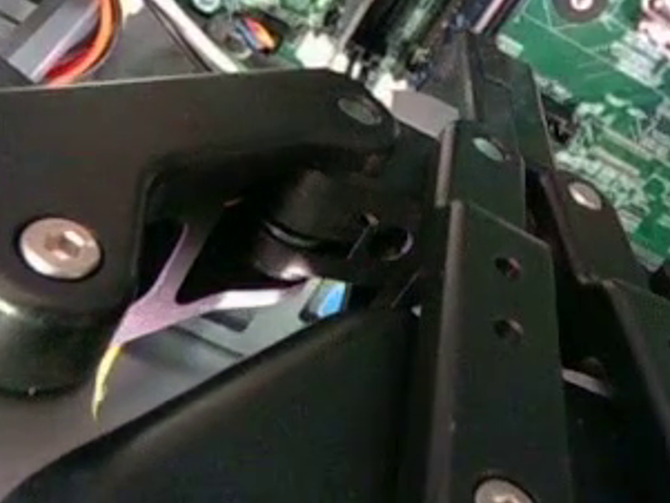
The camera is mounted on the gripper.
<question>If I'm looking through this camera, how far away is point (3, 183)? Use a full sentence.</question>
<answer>Point (3, 183) lies at roughly 8.0 centimetres from the camera.</answer>
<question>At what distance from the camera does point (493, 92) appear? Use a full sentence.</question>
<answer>From the lens, point (493, 92) is about 14.7 centimetres away.</answer>
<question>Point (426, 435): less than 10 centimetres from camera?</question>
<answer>yes</answer>
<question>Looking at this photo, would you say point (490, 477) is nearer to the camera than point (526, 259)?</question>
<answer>yes</answer>
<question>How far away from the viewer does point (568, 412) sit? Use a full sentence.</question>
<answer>Relative to the camera, point (568, 412) sits at a depth of 9.2 centimetres.</answer>
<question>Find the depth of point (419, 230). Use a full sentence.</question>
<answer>The image puts point (419, 230) at a depth of 10.6 centimetres.</answer>
